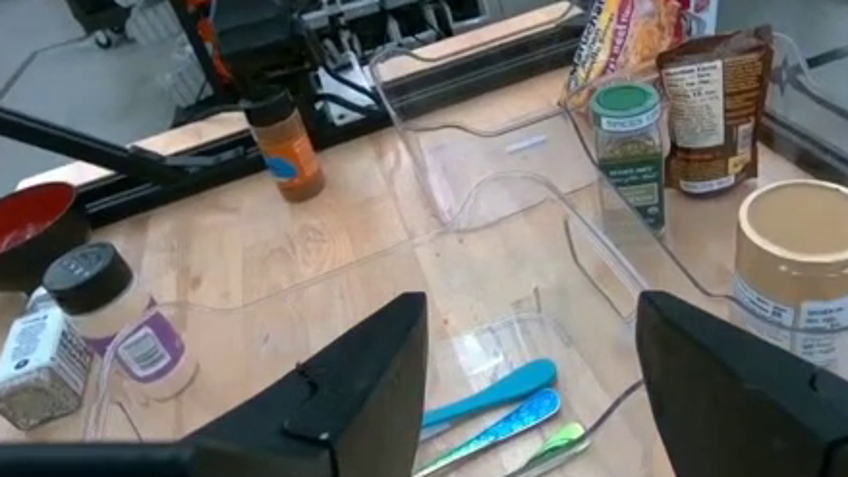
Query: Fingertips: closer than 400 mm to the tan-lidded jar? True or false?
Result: true
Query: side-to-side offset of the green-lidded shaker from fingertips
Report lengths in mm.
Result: right by 93
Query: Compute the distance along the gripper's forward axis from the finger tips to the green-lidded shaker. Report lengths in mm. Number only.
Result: 296
